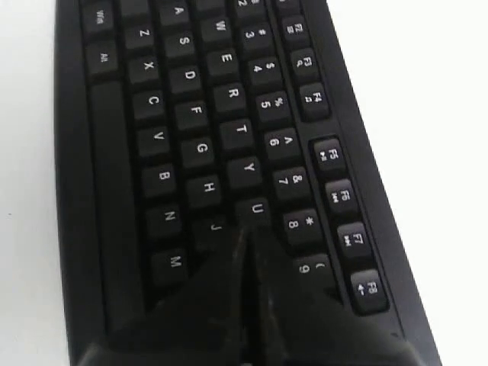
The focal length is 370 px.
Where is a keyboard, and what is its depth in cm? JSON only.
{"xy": [209, 118], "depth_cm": 17.7}
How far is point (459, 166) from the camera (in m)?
0.184
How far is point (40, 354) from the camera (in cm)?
16.9
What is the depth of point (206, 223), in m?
0.161
